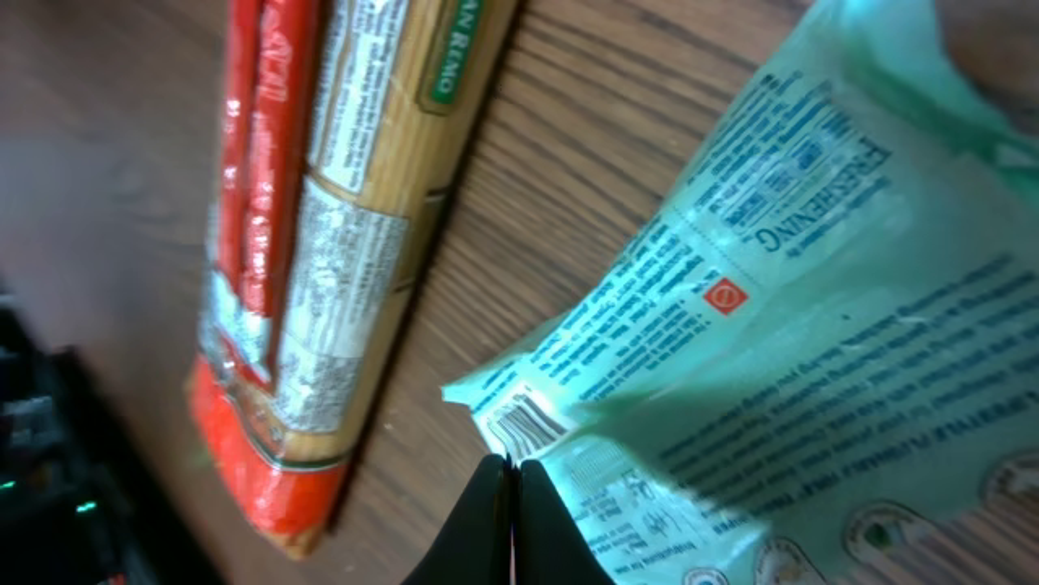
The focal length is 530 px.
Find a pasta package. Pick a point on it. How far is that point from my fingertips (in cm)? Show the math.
Where the fingertips would meet: pixel (513, 484), depth: about 9.5 cm
Pasta package: pixel (289, 364), depth: about 15.4 cm
Ahead = object depth - fingertip depth = 15.4 - 9.5 = 5.9 cm
Right of the fingertips: about -6.6 cm
Down from the fingertips: about -1.3 cm
Total distance = sqrt(ahead^2 + right^2 + down^2) = sqrt(5.9^2 + (-6.6)^2 + (-1.3)^2) = 8.9 cm
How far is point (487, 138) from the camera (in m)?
0.135
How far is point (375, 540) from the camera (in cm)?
20.3
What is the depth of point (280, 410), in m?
0.163
